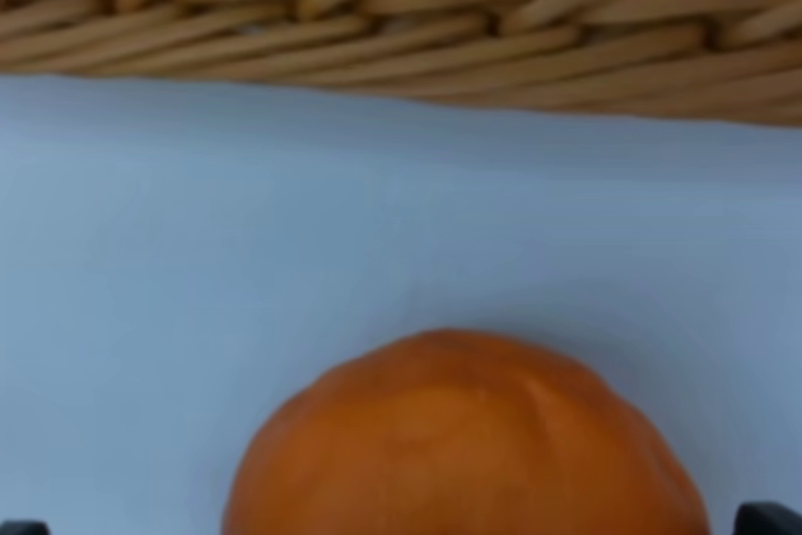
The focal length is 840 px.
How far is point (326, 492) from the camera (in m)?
0.113
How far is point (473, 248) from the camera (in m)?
0.176
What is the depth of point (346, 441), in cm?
11.5
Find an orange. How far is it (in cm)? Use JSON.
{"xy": [463, 490], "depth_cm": 10.9}
